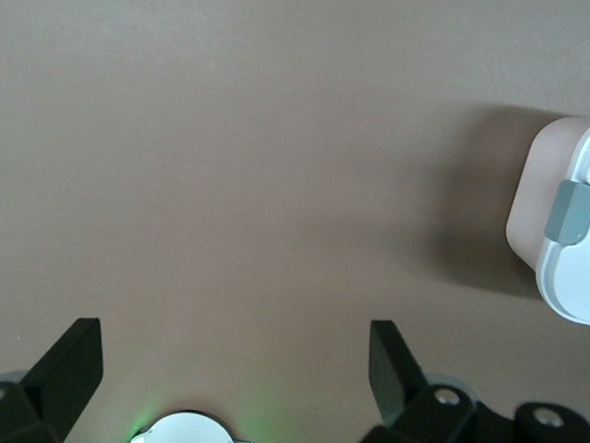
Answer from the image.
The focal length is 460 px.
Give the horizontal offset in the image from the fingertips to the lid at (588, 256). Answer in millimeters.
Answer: right by 321
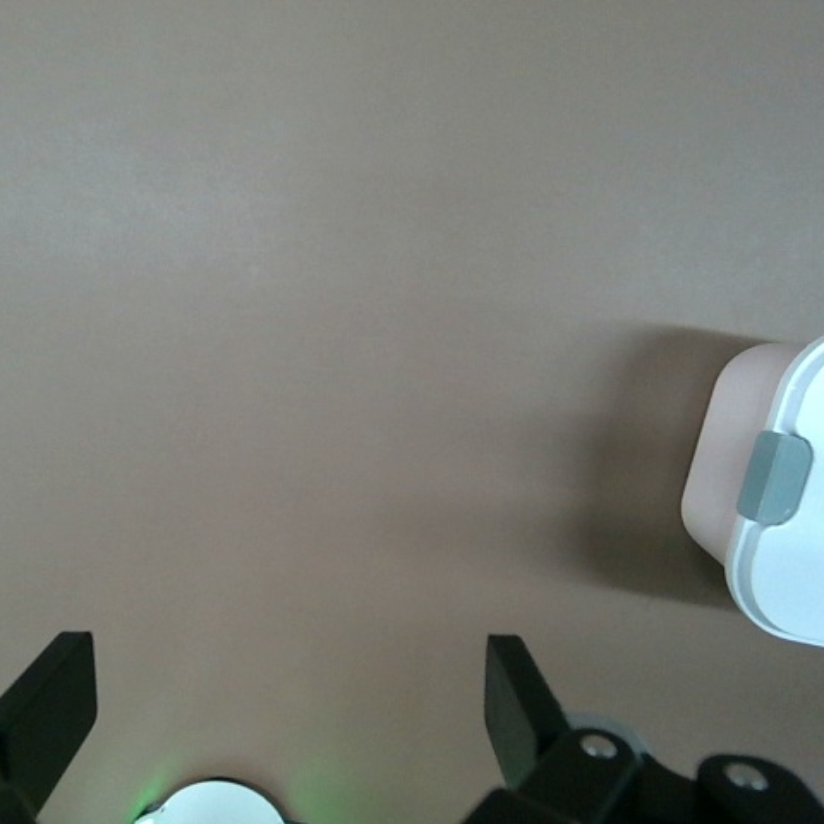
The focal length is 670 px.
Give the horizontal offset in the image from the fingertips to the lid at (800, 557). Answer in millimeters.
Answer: right by 322
